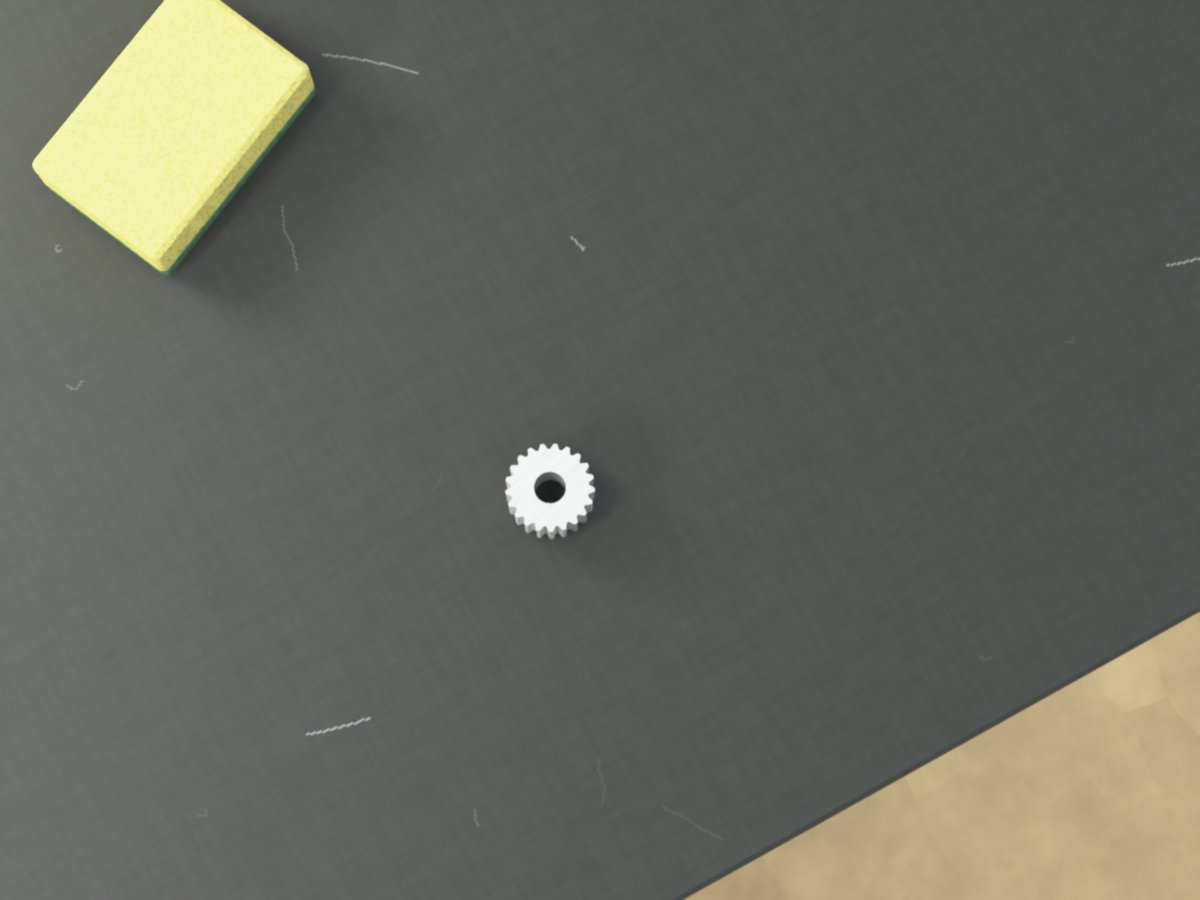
- d(the gear near (541,472), the sponge near (175,128)): 17.7 centimeters.
- camera-to-spot at pixel (967,567) distance: 98.4 centimeters.
- the sponge near (175,128) depth value: 97.9 centimeters.
